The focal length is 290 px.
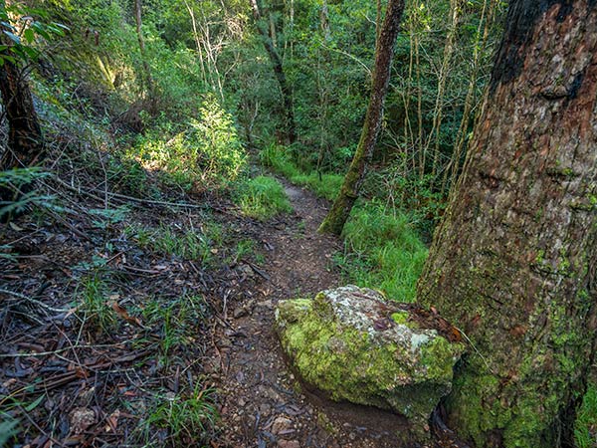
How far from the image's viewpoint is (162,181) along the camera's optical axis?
415 centimetres

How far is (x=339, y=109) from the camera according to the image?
26.9 feet

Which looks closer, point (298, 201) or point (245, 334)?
point (245, 334)

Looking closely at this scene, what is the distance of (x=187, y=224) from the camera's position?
350 cm

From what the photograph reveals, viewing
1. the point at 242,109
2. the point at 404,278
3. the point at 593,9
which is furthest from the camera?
the point at 242,109

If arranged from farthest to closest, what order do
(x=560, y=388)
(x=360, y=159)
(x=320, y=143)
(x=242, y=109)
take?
(x=242, y=109) > (x=320, y=143) > (x=360, y=159) > (x=560, y=388)

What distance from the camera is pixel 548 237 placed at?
4.65 ft

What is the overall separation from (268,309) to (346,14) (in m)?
8.58

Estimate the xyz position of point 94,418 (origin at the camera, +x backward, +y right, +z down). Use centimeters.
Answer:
(-138, -101, 95)

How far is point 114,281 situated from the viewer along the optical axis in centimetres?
219

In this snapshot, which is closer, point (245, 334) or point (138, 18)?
point (245, 334)

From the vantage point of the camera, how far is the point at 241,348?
7.17 ft

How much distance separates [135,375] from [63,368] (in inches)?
14.5

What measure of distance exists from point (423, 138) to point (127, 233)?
7.25 m

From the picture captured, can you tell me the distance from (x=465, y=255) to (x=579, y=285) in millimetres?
468

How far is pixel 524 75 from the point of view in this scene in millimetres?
1405

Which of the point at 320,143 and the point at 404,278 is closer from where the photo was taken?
the point at 404,278

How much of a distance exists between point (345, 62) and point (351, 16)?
1205mm

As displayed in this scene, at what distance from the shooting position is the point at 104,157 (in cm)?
373

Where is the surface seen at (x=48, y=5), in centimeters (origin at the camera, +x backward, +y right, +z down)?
(-543, -488, -426)

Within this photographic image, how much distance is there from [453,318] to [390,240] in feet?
9.94

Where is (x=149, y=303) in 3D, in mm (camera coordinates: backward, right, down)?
(-2114, -1112, 587)

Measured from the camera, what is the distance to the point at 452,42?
569 centimetres
